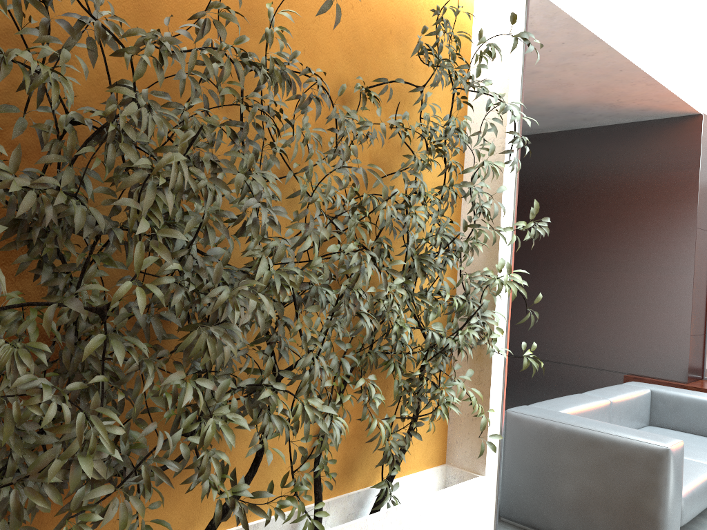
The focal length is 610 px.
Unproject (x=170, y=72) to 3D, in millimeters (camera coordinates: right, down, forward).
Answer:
(-627, -662, 2102)

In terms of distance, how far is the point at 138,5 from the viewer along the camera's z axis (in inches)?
79.2

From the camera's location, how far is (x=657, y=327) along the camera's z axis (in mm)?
5602

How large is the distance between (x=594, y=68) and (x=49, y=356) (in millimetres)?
4163

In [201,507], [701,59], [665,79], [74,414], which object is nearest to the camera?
[74,414]

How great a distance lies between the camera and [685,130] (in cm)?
552

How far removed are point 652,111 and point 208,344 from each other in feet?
16.9

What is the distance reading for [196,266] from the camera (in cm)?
182

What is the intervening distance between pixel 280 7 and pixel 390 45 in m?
0.65

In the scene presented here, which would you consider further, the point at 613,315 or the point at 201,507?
the point at 613,315

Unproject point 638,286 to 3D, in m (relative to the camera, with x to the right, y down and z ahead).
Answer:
(2.67, 0.20, 5.74)

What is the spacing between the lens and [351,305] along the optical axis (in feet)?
6.82

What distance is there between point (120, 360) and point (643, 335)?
5320 millimetres

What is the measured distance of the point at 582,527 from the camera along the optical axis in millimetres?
3236

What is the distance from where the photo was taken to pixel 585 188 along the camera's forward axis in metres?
6.15

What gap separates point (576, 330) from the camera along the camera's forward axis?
6133 mm

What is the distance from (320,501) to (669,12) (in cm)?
452

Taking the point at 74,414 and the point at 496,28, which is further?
the point at 496,28

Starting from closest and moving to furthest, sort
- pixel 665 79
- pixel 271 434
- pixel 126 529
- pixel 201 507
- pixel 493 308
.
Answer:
1. pixel 126 529
2. pixel 271 434
3. pixel 201 507
4. pixel 493 308
5. pixel 665 79

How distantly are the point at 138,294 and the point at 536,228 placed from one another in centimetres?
209

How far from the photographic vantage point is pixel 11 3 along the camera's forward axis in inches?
68.8

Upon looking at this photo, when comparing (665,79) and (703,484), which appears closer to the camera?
(703,484)

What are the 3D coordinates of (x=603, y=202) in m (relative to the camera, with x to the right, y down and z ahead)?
(2.46, -0.61, 6.01)
